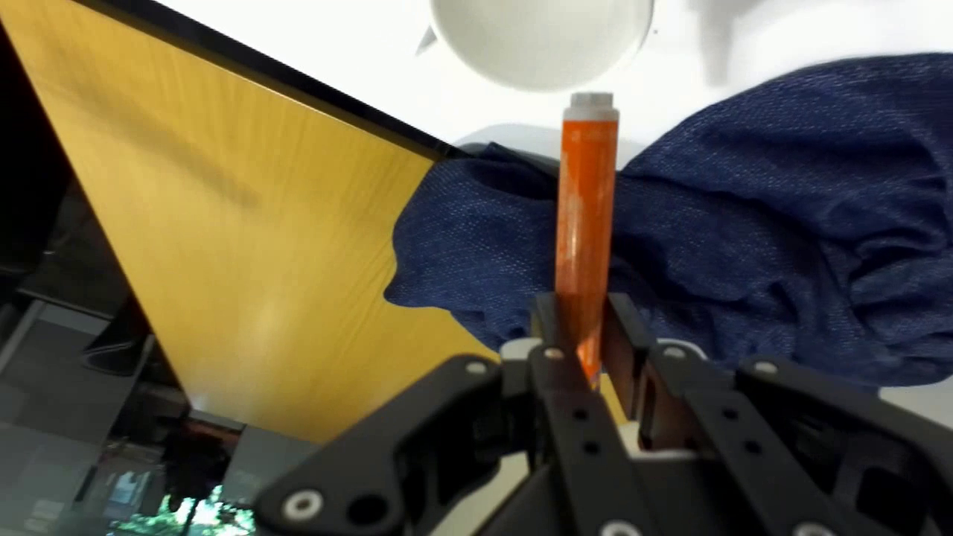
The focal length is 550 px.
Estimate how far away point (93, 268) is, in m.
3.41
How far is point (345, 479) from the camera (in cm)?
8.7
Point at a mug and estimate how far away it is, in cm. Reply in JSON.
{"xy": [543, 41], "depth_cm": 26.1}
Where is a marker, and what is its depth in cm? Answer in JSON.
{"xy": [587, 208], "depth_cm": 15.1}
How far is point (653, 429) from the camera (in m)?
0.13
